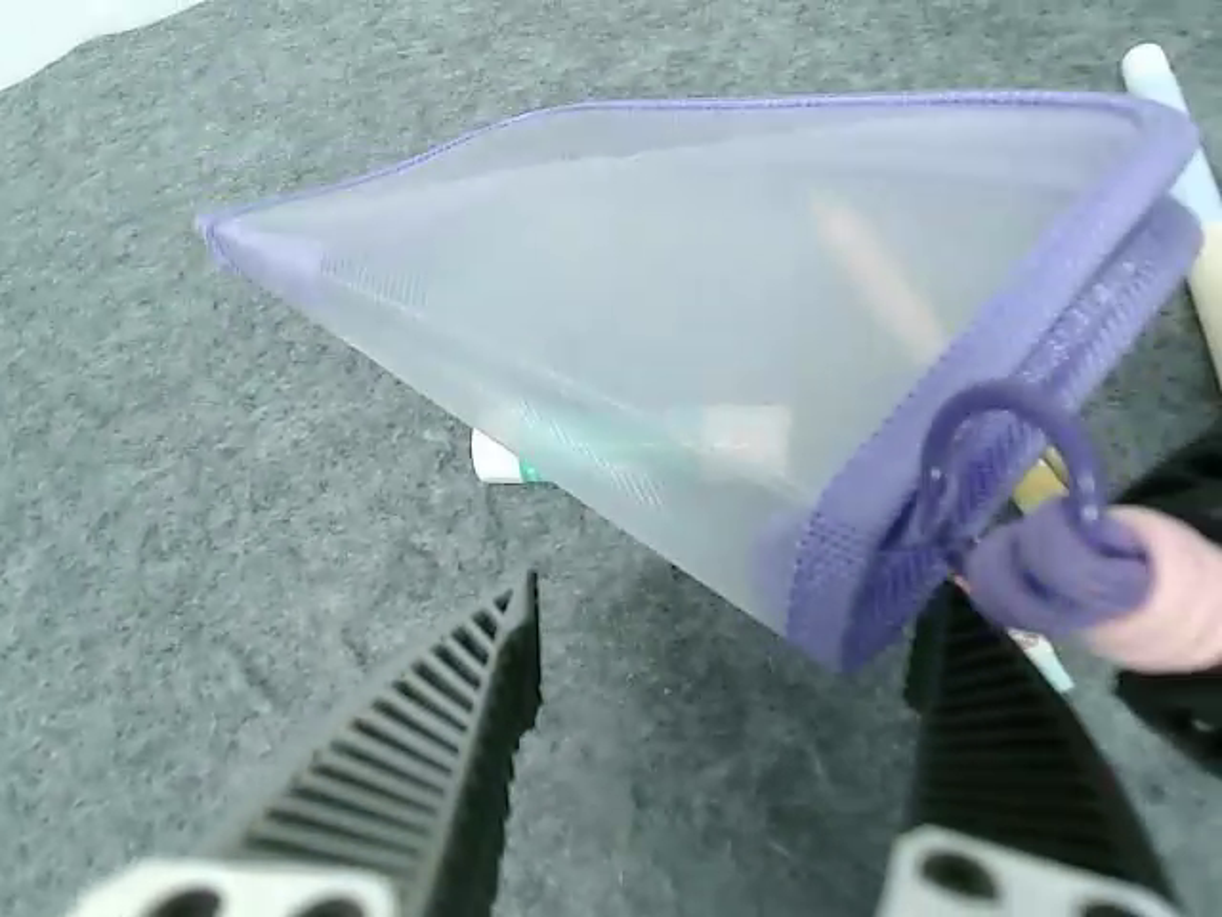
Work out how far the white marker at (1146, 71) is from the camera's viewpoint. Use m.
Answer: 0.252
